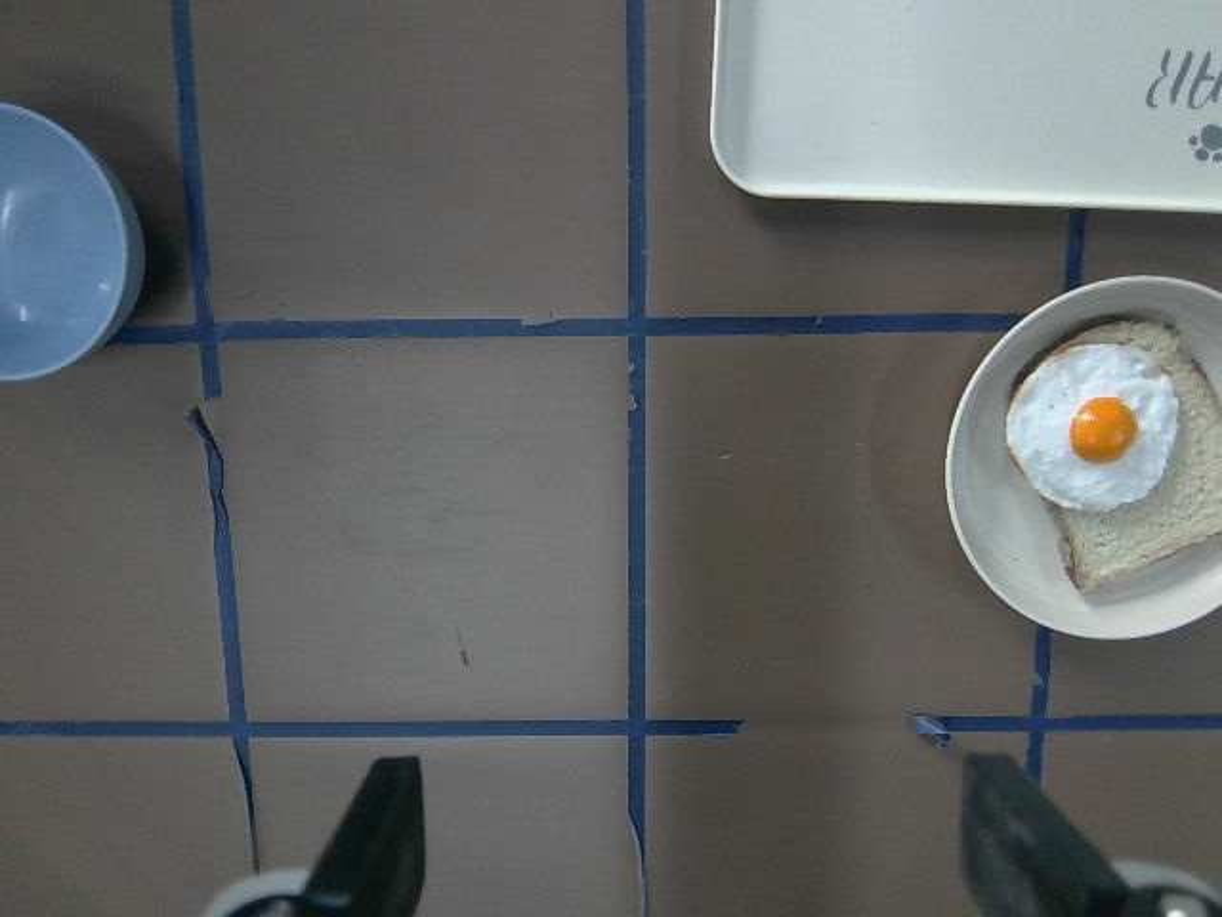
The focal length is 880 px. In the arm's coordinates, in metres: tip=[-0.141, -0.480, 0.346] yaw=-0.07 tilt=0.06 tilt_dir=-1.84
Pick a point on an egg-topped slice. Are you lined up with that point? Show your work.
Egg-topped slice: at (1093, 421)
Where the gripper would land: (645, 463)
Error right in the image ~ 0.237 m
Error up in the image ~ 0.026 m
Image right, in the arm's axes = (cos(yaw), sin(yaw)) = (cos(-0.07), sin(-0.07)) = (0.998, -0.070)
Image up, in the arm's axes = (-sin(yaw), cos(yaw)) = (0.070, 0.998)
Move = error right * image right + error up * image up = 0.237 * (0.998, -0.070) + 0.026 * (0.070, 0.998) = (0.238, 0.009) m
New position = tip + move = (-0.141, -0.480) + (0.238, 0.009) = (0.097, -0.471) m
Distance to move = sqrt(0.238**2 + 0.009**2) = 0.238 m
Lined up (within 0.02 m)? 0.238 >= 0.02, so no
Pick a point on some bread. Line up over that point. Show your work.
Bread: at (1104, 545)
Where the gripper would land: (645, 463)
Error right in the image ~ 0.257 m
Error up in the image ~ -0.046 m
Image right, in the arm's axes = (cos(yaw), sin(yaw)) = (cos(-0.07), sin(-0.07)) = (0.998, -0.070)
Image up, in the arm's axes = (-sin(yaw), cos(yaw)) = (0.070, 0.998)
Move = error right * image right + error up * image up = 0.257 * (0.998, -0.070) + (-0.046) * (0.070, 0.998) = (0.253, -0.064) m
New position = tip + move = (-0.141, -0.480) + (0.253, -0.064) = (0.112, -0.544) m
Distance to move = sqrt(0.253**2 + (-0.064)**2) = 0.261 m
Lined up to begin with (within 0.02 m)? 0.261 >= 0.02, so no
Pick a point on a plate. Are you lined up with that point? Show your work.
Plate: at (1007, 533)
Where the gripper would land: (645, 463)
Error right in the image ~ 0.205 m
Error up in the image ~ -0.042 m
Image right, in the arm's axes = (cos(yaw), sin(yaw)) = (cos(-0.07), sin(-0.07)) = (0.998, -0.070)
Image up, in the arm's axes = (-sin(yaw), cos(yaw)) = (0.070, 0.998)
Move = error right * image right + error up * image up = 0.205 * (0.998, -0.070) + (-0.042) * (0.070, 0.998) = (0.202, -0.056) m
New position = tip + move = (-0.141, -0.480) + (0.202, -0.056) = (0.061, -0.536) m
Distance to move = sqrt(0.202**2 + (-0.056)**2) = 0.210 m
Lined up (within 0.02 m)? 0.210 >= 0.02, so no
